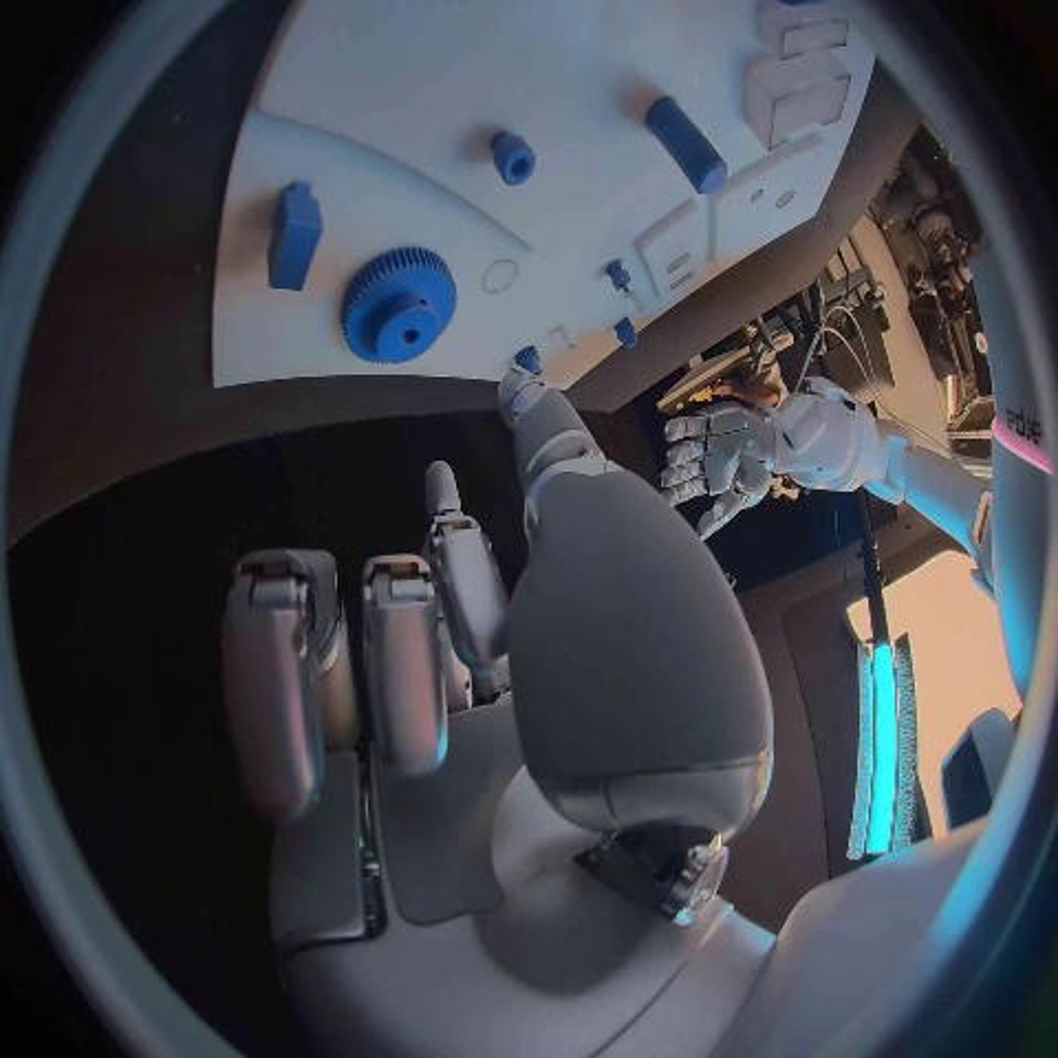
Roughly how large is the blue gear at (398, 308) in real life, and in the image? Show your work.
True size ≈ 4.8 cm
Edge pixels: (398, 250), (398, 362)
Apparent size = 362 - 250 = 112 px
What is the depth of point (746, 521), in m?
2.178
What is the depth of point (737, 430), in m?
0.272
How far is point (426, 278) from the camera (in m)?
0.118
